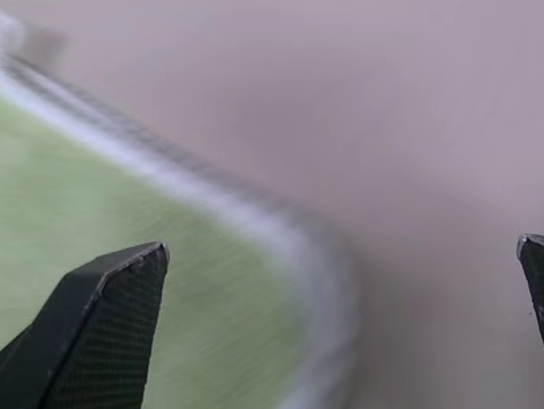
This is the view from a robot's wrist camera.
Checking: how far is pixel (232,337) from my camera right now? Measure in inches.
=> About 5.8 inches.
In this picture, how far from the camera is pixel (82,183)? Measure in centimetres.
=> Its depth is about 19.1 centimetres.
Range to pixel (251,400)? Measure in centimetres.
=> The depth is 13.9 centimetres.
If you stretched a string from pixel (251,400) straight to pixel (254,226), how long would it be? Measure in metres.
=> It comes to 0.052 metres.
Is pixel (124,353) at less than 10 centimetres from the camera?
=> Yes
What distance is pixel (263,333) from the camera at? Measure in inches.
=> It's roughly 5.8 inches from the lens.
